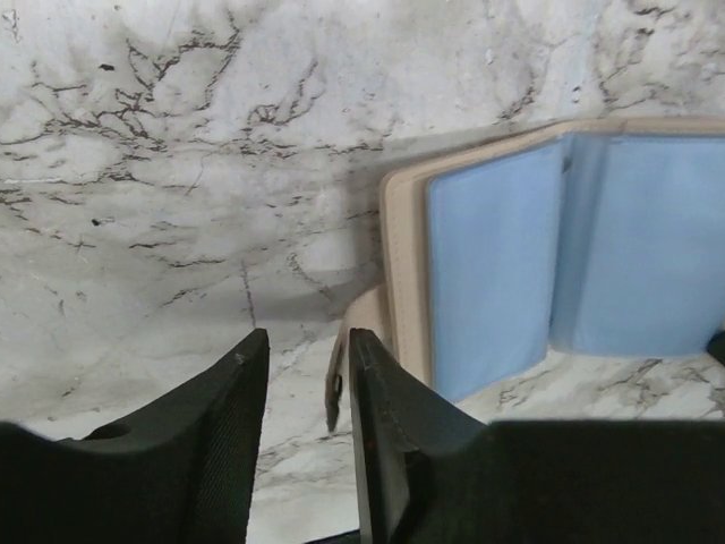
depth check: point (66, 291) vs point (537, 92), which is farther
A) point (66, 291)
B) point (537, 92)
B) point (537, 92)
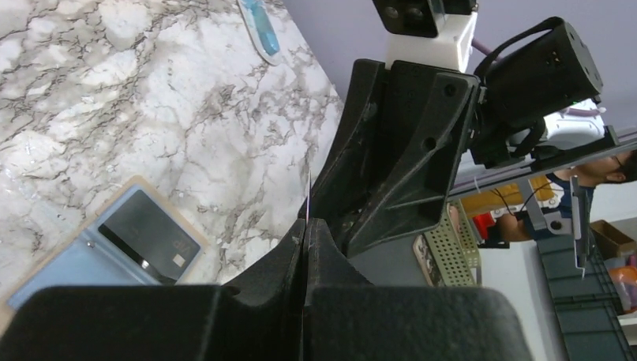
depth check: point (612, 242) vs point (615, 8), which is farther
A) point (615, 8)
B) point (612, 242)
B) point (612, 242)
